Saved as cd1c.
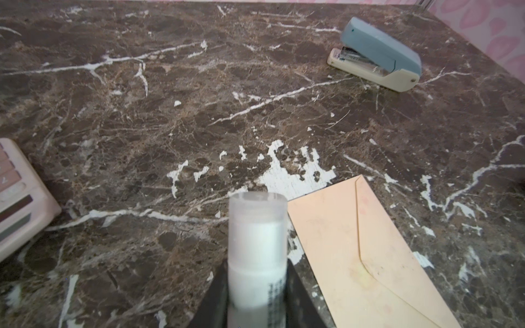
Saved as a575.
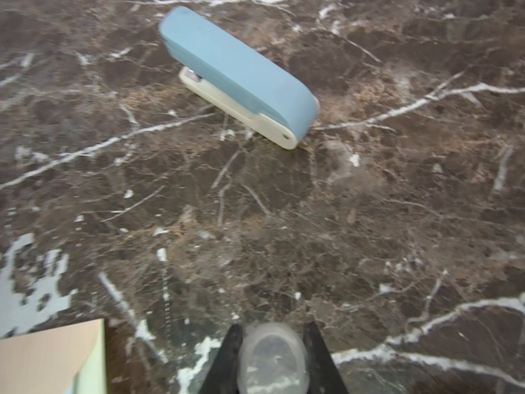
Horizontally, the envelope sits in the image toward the left.
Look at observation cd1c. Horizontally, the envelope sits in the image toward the right.
